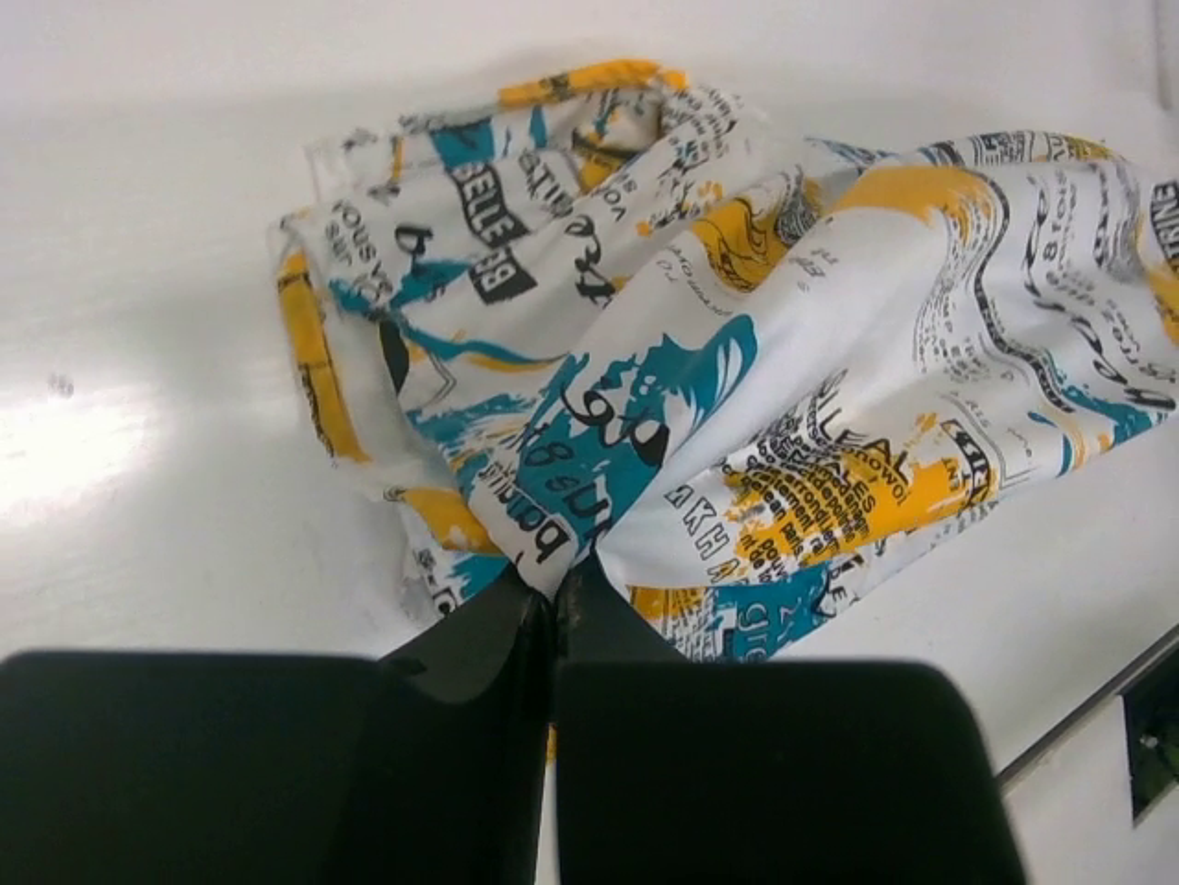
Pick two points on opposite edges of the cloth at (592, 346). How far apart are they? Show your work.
True span ≈ 28.0 cm
Endpoints: (278, 294), (1130, 437)
Apparent span = √((1130 − 278)² + (437 − 294)²) = 864 px
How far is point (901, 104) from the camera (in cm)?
41.6
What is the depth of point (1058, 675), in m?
0.538
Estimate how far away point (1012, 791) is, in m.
0.510
